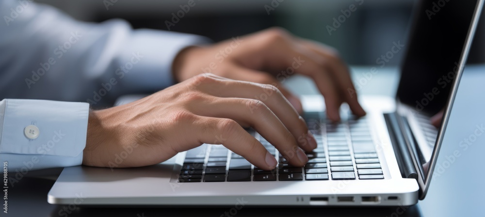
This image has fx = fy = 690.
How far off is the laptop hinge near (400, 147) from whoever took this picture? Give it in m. The depth is 0.472 m.
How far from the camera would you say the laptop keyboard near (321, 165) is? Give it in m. I'd estimate 0.435 m.
